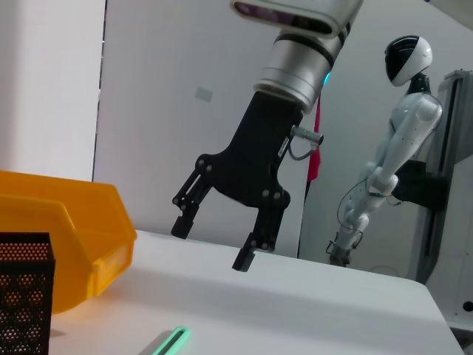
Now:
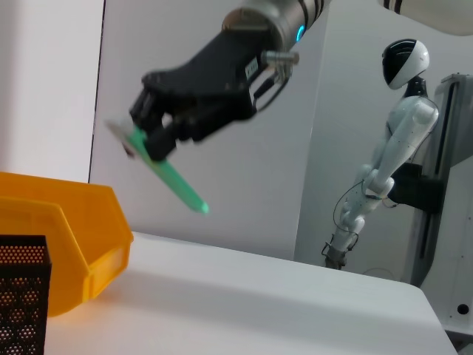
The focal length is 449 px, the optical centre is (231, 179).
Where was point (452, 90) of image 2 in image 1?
[455, 87]
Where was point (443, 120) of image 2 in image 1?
[446, 116]
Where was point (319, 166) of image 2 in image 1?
[322, 164]
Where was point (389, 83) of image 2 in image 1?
[392, 79]
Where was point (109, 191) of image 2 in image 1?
[112, 189]
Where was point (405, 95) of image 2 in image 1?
[408, 92]
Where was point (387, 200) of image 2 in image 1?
[391, 197]
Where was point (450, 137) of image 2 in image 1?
[454, 133]
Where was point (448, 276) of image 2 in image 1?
[453, 274]
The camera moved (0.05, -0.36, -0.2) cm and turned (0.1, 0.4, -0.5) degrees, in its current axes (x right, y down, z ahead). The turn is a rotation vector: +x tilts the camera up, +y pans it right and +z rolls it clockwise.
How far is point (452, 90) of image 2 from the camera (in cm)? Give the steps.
In image 1: (455, 87)
Lens distortion: small
With the camera's turn undone = (455, 87) rotated by (-0.1, -0.4, 0.5) degrees = (452, 90)
Disparity in x = 452 - 452 = 0 px, too small to triangulate
Estimated depth: about 186.3 cm
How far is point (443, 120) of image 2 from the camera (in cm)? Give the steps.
In image 1: (446, 116)
Lens distortion: small
With the camera's turn undone = (446, 116) rotated by (-0.1, -0.4, 0.5) degrees = (443, 119)
Disparity in y = 119 - 120 = -1 px, too small to triangulate
Estimated depth: about 189.3 cm
